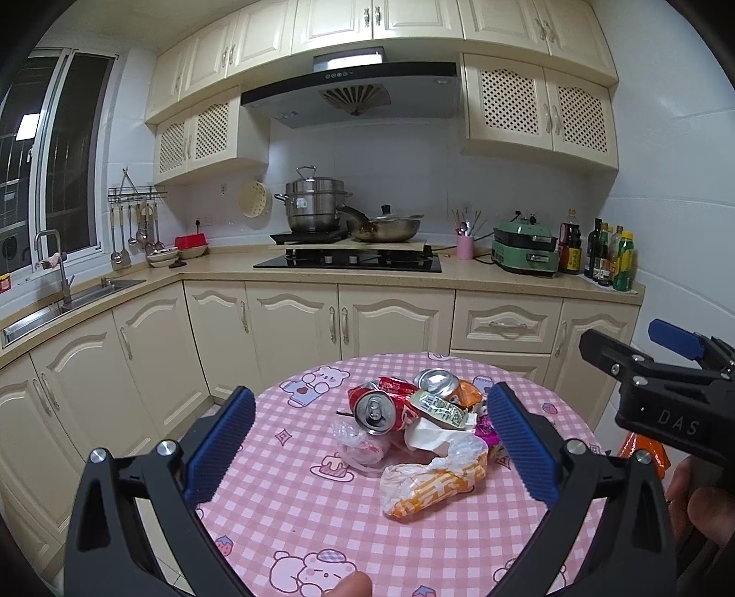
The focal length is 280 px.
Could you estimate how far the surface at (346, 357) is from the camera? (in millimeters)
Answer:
1071
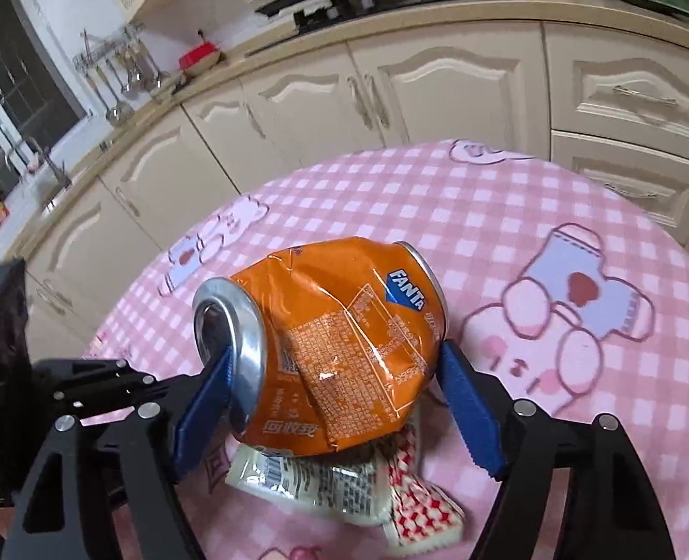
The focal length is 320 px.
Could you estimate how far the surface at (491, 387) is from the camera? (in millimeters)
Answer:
86
